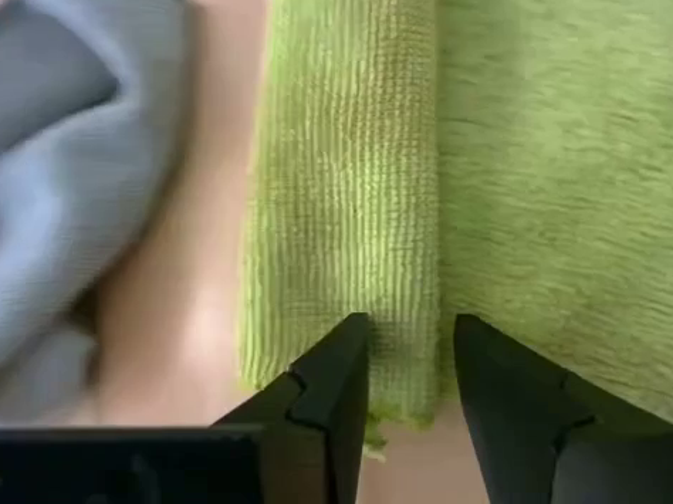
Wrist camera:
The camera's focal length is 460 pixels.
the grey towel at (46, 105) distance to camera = 13.8 centimeters
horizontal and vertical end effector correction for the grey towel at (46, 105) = left: 10.9 centimeters; up: 5.0 centimeters
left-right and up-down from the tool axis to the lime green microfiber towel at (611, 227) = right: 4.2 centimeters; up: 2.7 centimeters
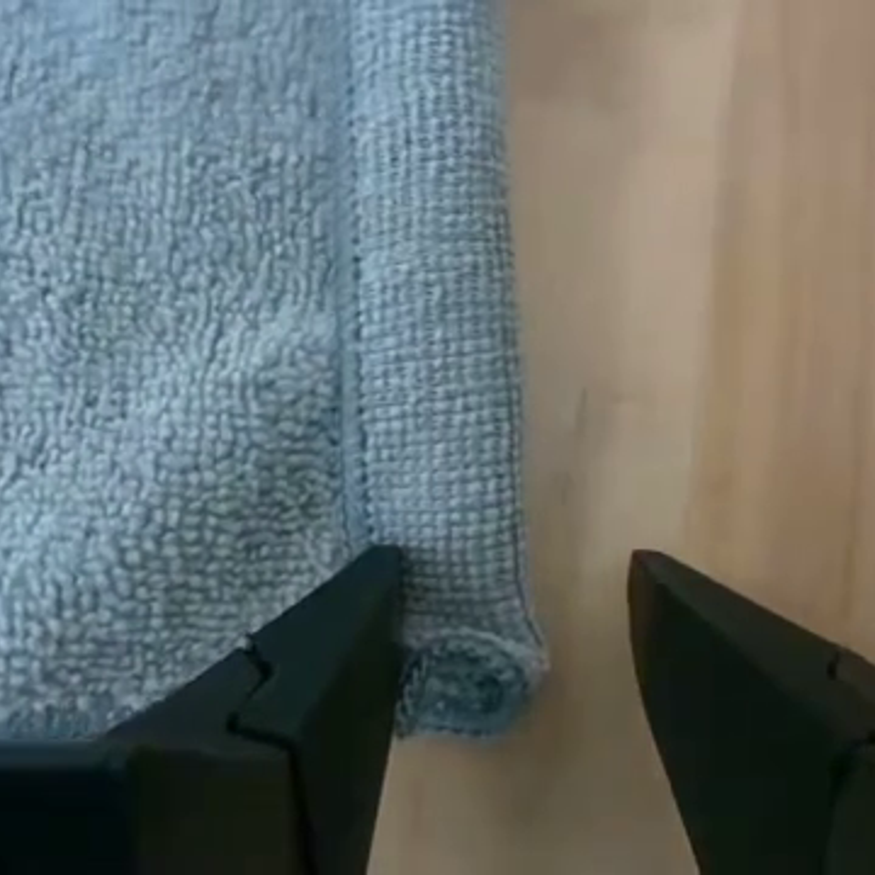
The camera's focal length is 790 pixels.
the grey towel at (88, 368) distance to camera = 11.3 centimeters
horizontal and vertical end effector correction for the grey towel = left: 6.1 centimeters; up: 2.7 centimeters
